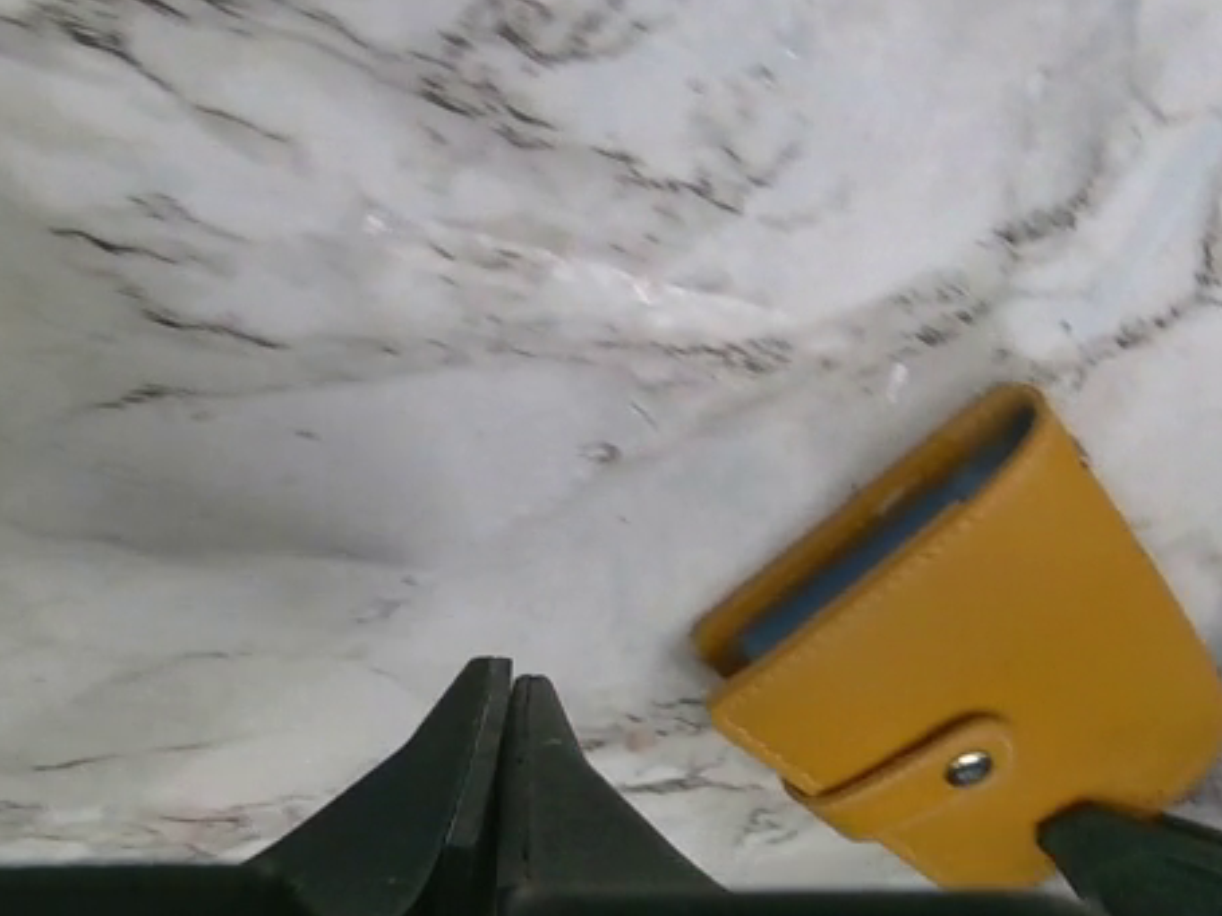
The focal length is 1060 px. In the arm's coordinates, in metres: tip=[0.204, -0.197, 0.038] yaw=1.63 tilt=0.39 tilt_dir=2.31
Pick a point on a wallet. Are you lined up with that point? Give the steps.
Wallet: pixel (965, 662)
Spot straight below the gripper: (455, 584)
Gap right in the image ≈ 0.088 m
Gap up in the image ≈ -0.022 m
Image right, in the arm's axes = (cos(yaw), sin(yaw)) = (cos(1.63), sin(1.63)) = (-0.059, 0.998)
Image up, in the arm's axes = (-sin(yaw), cos(yaw)) = (-0.998, -0.059)
Move = gap right × image right + gap up × image up = 0.088 × (-0.059, 0.998) + (-0.022) × (-0.998, -0.059) = (0.017, 0.089) m
Goal = tip + move = (0.204, -0.197) + (0.017, 0.089) = (0.221, -0.108) m
Length of the move = √(0.017² + 0.089²) = 0.091 m
Lined up (within 0.02 m)? 0.091 ≥ 0.02, so no
